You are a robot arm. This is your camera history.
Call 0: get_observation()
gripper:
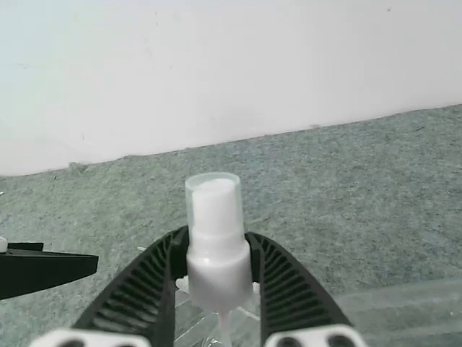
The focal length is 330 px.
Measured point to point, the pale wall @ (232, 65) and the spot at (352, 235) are 0.23 m apart.
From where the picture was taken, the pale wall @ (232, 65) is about 0.38 m away.
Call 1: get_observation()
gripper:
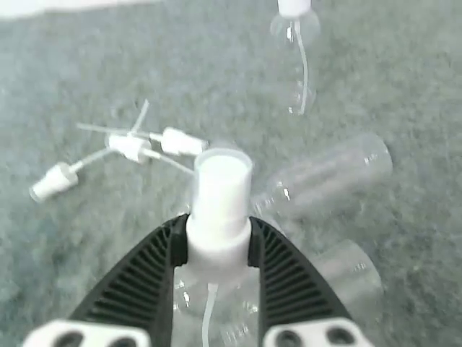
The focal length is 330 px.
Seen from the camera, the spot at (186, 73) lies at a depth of 0.36 m.
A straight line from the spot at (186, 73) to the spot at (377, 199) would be 0.23 m long.
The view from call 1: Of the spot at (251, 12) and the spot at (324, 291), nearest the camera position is the spot at (324, 291).
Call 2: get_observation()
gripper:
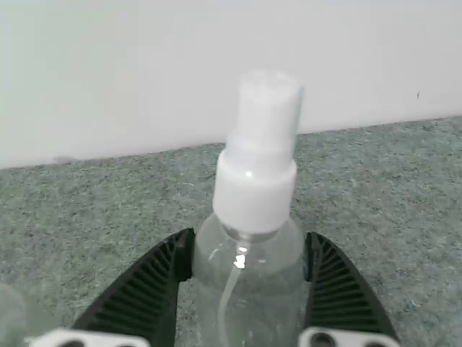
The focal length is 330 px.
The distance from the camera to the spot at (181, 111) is 0.32 m.
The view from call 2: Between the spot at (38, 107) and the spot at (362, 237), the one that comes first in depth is the spot at (362, 237).
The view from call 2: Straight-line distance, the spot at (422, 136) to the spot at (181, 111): 0.25 m.
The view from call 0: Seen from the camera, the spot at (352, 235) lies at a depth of 0.27 m.
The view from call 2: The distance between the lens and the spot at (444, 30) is 0.30 m.
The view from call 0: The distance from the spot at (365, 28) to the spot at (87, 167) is 0.40 m.
